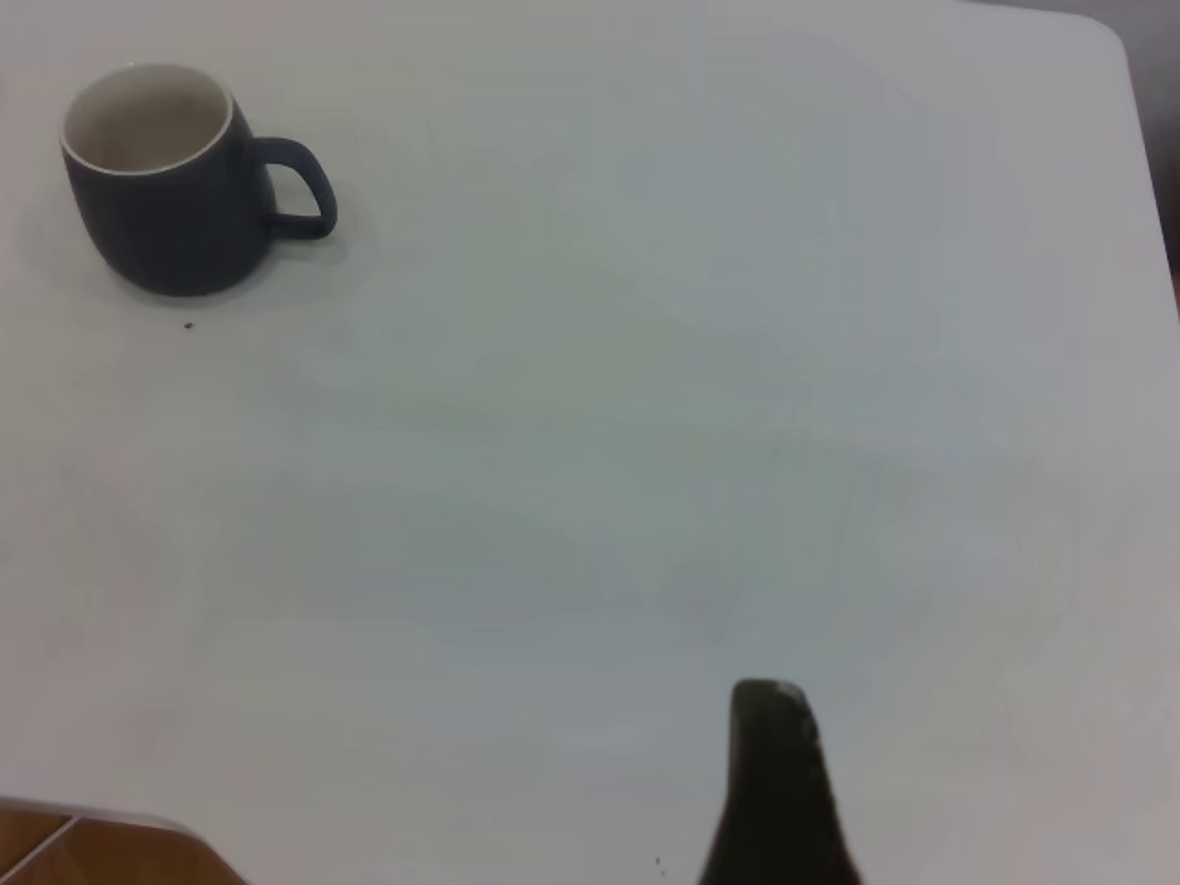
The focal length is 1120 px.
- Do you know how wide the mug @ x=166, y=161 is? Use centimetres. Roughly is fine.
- 9 cm
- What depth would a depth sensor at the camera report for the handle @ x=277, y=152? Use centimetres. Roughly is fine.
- 55 cm
